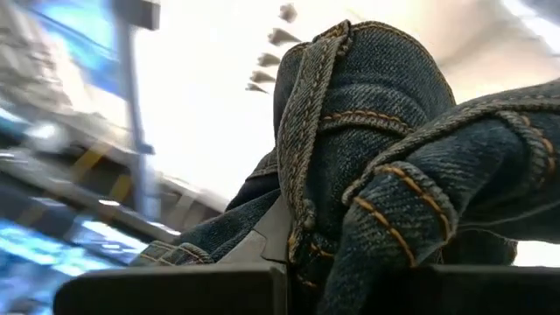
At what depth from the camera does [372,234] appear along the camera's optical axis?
0.062m

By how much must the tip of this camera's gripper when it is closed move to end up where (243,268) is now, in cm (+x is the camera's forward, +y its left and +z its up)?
(-7.4, 1.5, 0.5)

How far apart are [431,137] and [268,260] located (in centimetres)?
4.9

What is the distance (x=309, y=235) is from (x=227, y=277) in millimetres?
41

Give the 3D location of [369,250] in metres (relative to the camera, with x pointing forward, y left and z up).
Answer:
(0.061, -0.019, -0.020)

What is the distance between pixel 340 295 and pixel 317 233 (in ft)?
0.056

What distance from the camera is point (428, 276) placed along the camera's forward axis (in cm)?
3.7

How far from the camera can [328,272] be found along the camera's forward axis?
0.067 m

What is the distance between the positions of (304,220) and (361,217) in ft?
0.058

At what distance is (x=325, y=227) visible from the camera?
74mm

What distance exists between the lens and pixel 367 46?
0.093 meters

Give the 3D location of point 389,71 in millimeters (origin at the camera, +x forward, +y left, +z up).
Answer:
(92, -35, 29)

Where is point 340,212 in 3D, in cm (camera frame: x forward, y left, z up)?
(7.4, -1.5, -1.4)

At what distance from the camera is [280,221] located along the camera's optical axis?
0.080 meters

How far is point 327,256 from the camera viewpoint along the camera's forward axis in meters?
0.068

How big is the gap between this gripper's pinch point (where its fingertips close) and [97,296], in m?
0.081

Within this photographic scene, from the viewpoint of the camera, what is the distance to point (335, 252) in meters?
0.068

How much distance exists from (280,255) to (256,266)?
28 millimetres

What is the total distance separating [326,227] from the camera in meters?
0.073

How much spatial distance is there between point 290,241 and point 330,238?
10 millimetres
